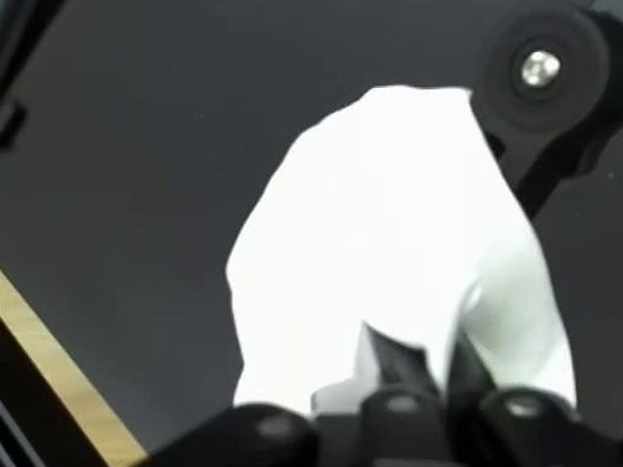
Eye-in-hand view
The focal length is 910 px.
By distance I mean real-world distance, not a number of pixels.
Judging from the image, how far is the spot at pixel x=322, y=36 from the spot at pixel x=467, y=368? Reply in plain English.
The distance is about 13.8 inches.

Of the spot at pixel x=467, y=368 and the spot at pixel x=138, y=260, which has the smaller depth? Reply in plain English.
the spot at pixel x=467, y=368

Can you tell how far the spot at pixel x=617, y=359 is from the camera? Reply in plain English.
The spot at pixel x=617, y=359 sits about 16.0 inches away.

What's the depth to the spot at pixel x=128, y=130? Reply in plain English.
Estimated at 21.7 inches.

